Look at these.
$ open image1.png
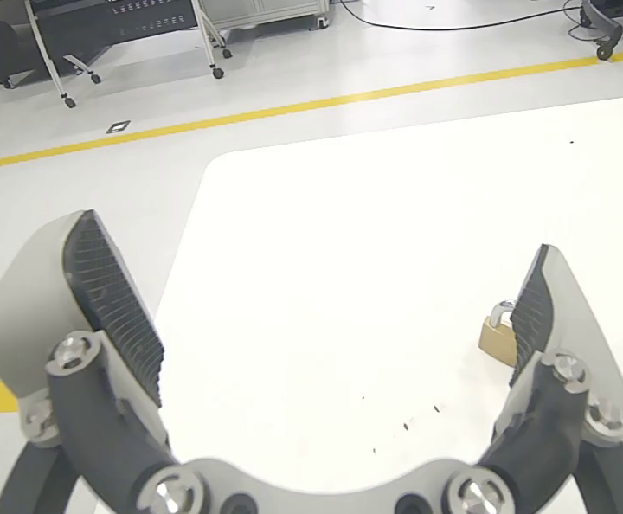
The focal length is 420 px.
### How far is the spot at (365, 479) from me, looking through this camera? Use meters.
0.259 meters.

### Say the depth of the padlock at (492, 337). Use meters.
0.275 meters.

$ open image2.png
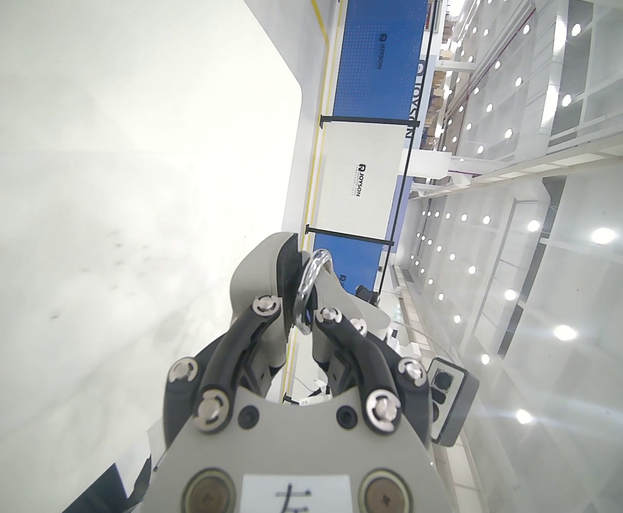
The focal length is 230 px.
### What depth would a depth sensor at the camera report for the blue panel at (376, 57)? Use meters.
2.510 meters.

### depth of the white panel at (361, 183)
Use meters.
2.936 meters.

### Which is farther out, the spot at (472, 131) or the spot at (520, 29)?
The spot at (472, 131).

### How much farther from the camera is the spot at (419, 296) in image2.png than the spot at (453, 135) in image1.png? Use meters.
10.374 meters.

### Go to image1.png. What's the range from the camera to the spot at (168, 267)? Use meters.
1.560 meters.

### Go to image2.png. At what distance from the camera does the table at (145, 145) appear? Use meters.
0.216 meters.

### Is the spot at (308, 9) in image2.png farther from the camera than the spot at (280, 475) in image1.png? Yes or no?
Yes.

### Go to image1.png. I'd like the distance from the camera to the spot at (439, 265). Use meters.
0.349 meters.

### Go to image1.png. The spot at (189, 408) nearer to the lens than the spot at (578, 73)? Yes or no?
Yes.

